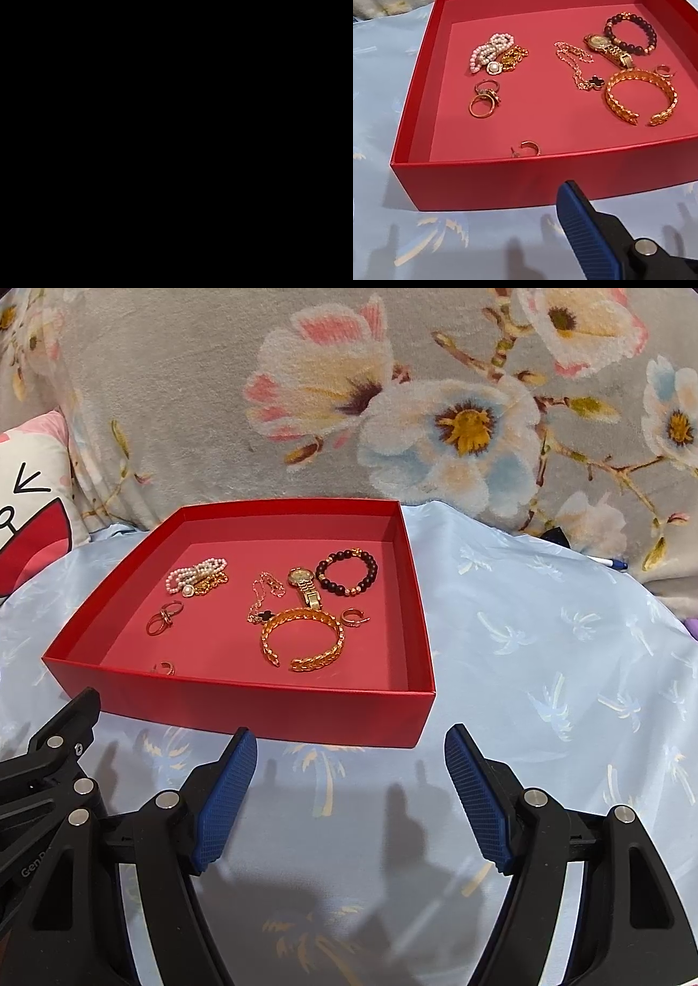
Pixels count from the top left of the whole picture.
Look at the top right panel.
Input: By what amount is the gold watch at column 607, row 49 deeper than the shallow red box at column 584, row 177, in meters?
Output: About 0.112 meters further away.
Input: By what amount is the spot at pixel column 581, row 8 deeper than the spot at pixel column 680, row 37, in meters?
Output: About 0.063 meters further away.
Input: By what amount is the spot at pixel column 579, row 80 deeper than the spot at pixel column 463, row 277, in meters?
Output: About 0.106 meters further away.
